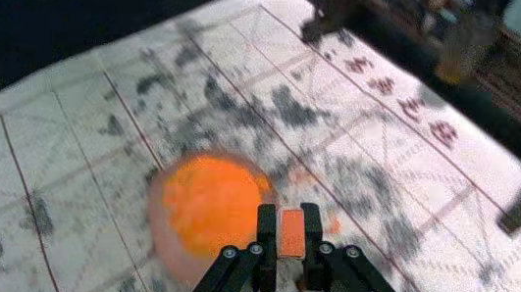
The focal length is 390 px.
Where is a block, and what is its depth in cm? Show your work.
Pixel: (291, 233)
Endpoints: (291, 208), (291, 257)
Span in the image = 257 − 208 = 49 px
Actual span ≈ 1.8 cm
Depth = focal length × actual span / span in the image = 390 × 1.8 / 49 = 14.3 cm
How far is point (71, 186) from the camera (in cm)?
30.9
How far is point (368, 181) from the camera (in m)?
0.309
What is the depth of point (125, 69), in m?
0.397
